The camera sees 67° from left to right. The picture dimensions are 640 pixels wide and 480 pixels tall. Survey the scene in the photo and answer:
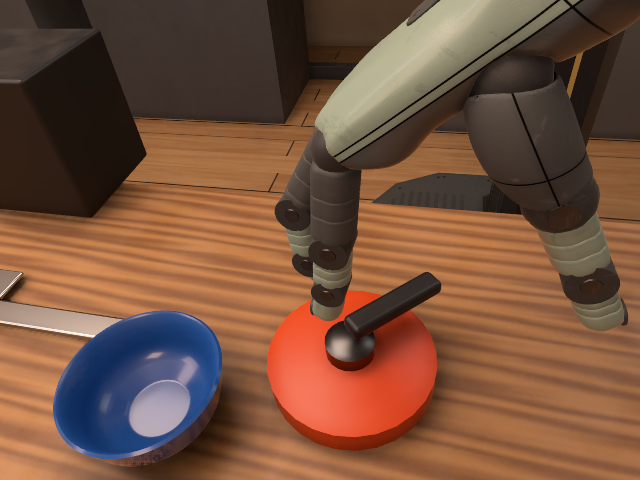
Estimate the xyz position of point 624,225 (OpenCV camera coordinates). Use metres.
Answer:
(0.289, -0.014, 0.458)

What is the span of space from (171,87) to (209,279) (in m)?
1.94

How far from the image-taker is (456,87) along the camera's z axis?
0.16m

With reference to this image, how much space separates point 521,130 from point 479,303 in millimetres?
271

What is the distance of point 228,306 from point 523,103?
1.060ft

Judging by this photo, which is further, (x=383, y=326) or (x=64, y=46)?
(x=64, y=46)

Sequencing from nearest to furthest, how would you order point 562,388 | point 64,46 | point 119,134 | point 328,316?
point 328,316 → point 562,388 → point 64,46 → point 119,134

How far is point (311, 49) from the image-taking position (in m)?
2.76

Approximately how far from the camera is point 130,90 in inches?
87.46

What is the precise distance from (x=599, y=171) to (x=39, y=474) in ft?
6.14

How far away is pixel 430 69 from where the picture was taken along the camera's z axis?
160 millimetres

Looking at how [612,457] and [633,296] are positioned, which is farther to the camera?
[633,296]

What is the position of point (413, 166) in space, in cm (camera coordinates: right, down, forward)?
(35.5, -27.9, 183.5)

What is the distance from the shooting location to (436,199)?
1267 millimetres

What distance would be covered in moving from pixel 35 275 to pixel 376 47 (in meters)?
0.42

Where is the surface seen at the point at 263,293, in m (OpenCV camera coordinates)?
(-0.051, 0.048, 0.432)

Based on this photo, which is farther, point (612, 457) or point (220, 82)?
point (220, 82)

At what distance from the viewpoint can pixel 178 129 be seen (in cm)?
219.9

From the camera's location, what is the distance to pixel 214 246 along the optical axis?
48.4 cm

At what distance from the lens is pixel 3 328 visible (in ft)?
1.40

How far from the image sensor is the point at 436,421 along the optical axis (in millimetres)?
333

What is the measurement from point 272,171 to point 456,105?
68.88 inches

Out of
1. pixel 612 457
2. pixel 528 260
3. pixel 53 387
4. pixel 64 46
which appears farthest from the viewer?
pixel 64 46
